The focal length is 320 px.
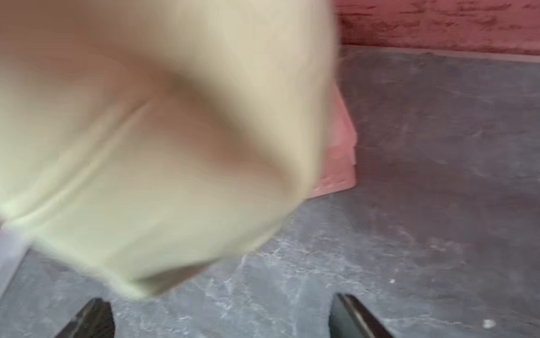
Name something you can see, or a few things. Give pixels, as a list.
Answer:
- cap (90, 55)

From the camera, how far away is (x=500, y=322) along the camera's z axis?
0.933 ft

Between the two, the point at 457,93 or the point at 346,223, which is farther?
the point at 457,93

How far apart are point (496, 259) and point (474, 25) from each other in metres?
0.28

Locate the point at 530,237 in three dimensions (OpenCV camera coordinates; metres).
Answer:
(0.211, 0.050, 0.310)

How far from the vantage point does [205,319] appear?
0.34m

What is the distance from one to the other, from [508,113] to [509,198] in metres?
0.10

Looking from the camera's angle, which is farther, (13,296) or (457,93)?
(13,296)

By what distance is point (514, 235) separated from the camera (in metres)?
0.31

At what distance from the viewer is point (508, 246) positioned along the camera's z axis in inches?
12.20

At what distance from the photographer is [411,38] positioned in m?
0.48

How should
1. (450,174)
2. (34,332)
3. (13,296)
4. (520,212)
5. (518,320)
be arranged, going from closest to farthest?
(518,320) < (520,212) < (450,174) < (34,332) < (13,296)

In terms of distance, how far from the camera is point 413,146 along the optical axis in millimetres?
386

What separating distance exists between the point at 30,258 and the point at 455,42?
27.51 inches

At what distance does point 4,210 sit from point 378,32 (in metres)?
0.53

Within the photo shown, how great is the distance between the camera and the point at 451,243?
322 millimetres

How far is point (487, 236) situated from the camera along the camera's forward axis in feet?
1.04

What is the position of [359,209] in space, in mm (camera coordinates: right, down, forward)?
(91, 38, 362)
